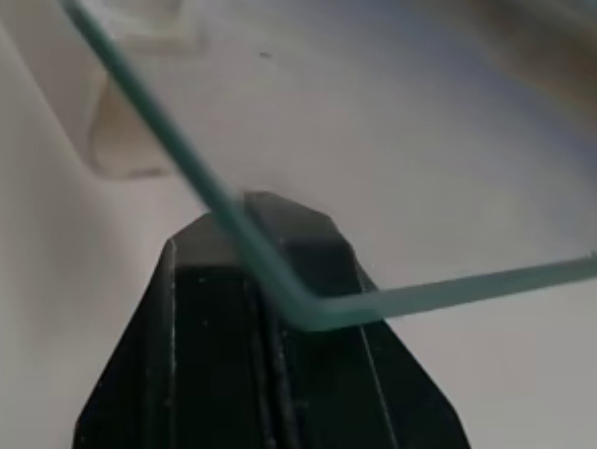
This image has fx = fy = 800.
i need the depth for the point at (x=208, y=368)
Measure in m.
About 0.065 meters
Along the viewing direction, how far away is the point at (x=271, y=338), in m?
About 0.068 meters
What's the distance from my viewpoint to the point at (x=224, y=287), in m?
About 0.072 meters
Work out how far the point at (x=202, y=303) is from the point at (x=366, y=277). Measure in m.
About 0.015 meters
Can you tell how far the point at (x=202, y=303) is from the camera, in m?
About 0.070 meters
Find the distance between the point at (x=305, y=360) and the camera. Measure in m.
About 0.066 meters
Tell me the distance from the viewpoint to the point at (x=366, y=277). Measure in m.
About 0.073 meters
